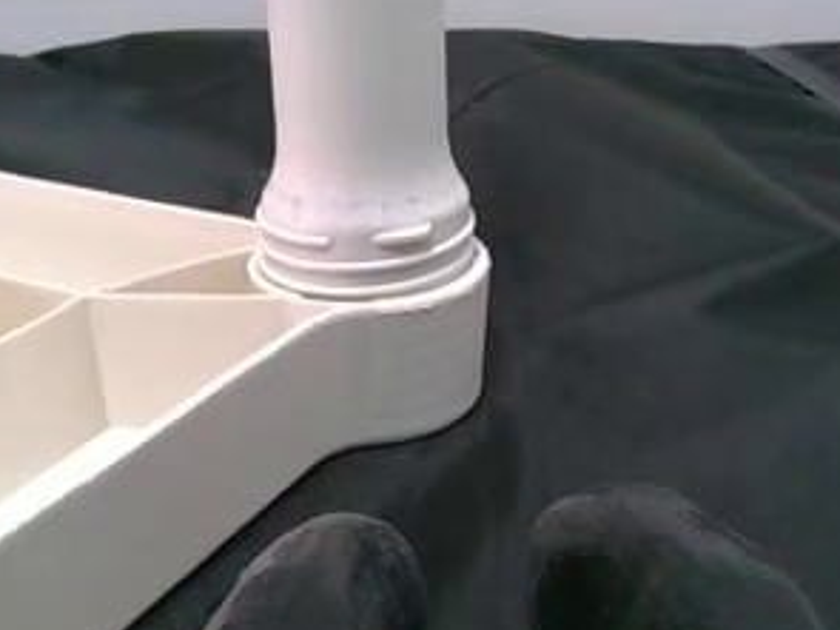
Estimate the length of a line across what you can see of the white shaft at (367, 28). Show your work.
True size ≈ 3.2 cm
Endpoints: (271, 28), (442, 28)
Size in the image = 442 - 271 = 171 px
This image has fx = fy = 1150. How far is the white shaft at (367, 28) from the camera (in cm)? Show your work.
Depth = focal length × true size / size in the image = 1150 × 3.2 / 171 = 21.5 cm
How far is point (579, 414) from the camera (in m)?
0.25
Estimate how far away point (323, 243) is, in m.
0.22
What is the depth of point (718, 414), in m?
0.24
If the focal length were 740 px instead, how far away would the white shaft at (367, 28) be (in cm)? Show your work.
Depth = focal length × true size / size in the image = 740 × 3.2 / 171 = 13.8 cm
